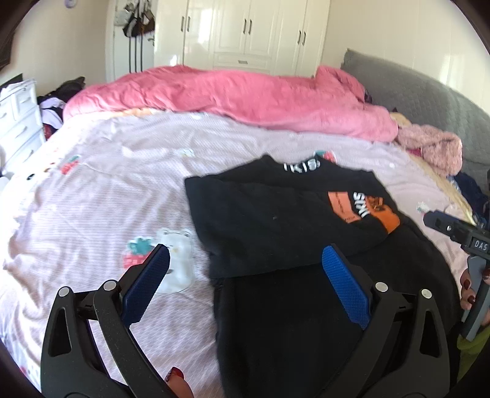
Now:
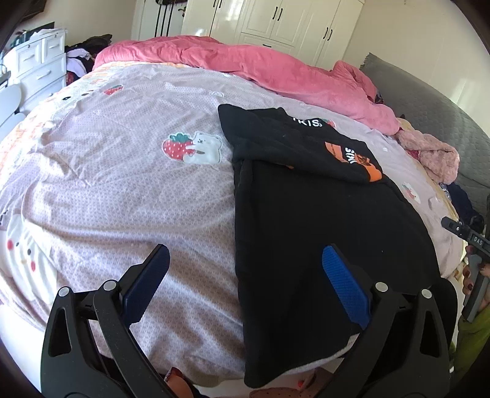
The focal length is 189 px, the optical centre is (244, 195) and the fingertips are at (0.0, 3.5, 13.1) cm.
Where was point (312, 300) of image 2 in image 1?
out of view
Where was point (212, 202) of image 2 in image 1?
[192, 355]
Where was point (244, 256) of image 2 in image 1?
out of view
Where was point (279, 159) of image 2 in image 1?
[270, 264]
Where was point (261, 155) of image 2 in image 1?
[245, 269]
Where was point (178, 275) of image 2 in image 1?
out of view
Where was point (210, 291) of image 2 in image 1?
out of view
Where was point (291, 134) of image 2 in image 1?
[284, 202]
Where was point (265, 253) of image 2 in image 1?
out of view
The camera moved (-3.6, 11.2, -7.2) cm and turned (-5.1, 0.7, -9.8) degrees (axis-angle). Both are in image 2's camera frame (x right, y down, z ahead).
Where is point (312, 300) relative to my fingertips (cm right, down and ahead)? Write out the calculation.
Same point in image 1: out of view, so can't triangulate
Depth by eye ≈ 14.9 cm
Right of the camera ≈ 6.3 cm
Down from the camera ≈ 9.9 cm
From the fingertips = (right, down, depth) - fingertips = (6.3, 9.9, 14.9) - (0.0, 3.5, 13.1) = (6.3, 6.4, 1.8) cm
Between the fingers? no
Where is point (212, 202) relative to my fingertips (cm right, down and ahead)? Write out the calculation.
Same point in image 1: (192, 355)
Lens distortion: too large to triangulate
Depth by eye ≈ 20.0 cm
Right of the camera = (x - centre x) * depth / focal length = (212 - 244) * 20.0 / 189 = -3.4 cm
Down from the camera = (y - centre y) * depth / focal length = (202 - 195) * 20.0 / 189 = 0.7 cm
From the fingertips = (right, down, depth) - fingertips = (-3.4, 0.7, 20.0) - (0.0, 3.5, 13.1) = (-3.4, -2.8, 6.9) cm
Between the fingers? no
